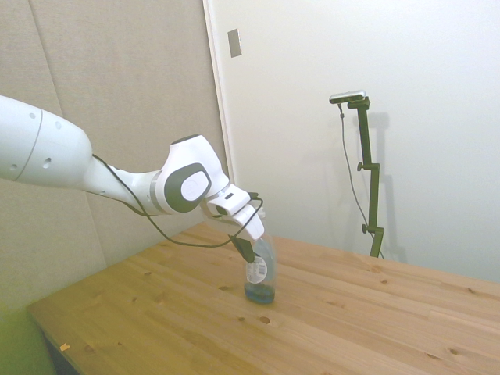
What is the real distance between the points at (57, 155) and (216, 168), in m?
0.304
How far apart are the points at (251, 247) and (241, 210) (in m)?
0.145
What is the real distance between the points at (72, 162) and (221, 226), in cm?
38.0
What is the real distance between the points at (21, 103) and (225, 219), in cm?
43.1
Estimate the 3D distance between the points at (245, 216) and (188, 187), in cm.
13.8
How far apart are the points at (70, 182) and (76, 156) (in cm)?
4.5
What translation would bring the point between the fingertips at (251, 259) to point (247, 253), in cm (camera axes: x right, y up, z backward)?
-1.2, 2.2, 3.0
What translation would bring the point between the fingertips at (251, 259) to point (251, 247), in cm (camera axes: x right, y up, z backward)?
-0.2, 3.7, 2.5
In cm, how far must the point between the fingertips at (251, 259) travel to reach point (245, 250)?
5.0
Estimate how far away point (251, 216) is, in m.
0.653
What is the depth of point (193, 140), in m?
0.627
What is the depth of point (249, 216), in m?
0.650
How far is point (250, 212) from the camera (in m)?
0.653
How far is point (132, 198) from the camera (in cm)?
63.5
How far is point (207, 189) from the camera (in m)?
0.619
